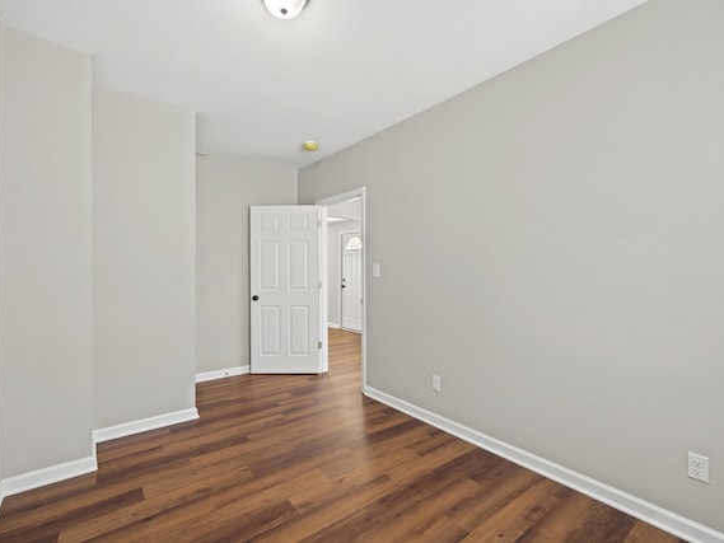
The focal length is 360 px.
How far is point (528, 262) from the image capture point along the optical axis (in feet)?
7.58

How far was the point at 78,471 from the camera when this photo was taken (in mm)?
2134

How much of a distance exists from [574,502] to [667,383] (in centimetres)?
80

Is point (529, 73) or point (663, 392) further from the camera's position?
point (529, 73)

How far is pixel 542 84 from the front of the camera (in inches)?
87.8

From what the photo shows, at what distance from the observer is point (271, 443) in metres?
2.55

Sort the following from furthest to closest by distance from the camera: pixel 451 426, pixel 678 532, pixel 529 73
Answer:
pixel 451 426
pixel 529 73
pixel 678 532

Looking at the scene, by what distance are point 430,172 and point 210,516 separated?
2709 millimetres

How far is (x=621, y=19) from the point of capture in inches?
74.3

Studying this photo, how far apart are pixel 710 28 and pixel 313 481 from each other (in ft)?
9.86

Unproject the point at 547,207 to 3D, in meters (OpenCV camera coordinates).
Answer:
(1.14, -0.39, 2.21)

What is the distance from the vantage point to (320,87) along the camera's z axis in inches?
102

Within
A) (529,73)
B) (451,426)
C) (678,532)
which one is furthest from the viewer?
(451,426)

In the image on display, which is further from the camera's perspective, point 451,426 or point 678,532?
point 451,426

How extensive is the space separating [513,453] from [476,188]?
71.6 inches

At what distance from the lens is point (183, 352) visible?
2914mm

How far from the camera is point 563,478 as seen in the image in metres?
2.12

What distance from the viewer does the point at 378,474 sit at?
217 cm

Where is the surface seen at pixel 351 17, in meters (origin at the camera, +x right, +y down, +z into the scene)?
(-0.06, -1.35, 1.88)

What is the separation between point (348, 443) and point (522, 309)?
1528 mm

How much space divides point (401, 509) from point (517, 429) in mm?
977

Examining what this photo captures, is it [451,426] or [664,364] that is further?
[451,426]

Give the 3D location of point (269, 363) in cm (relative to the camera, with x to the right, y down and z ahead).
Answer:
(-112, 110, 423)
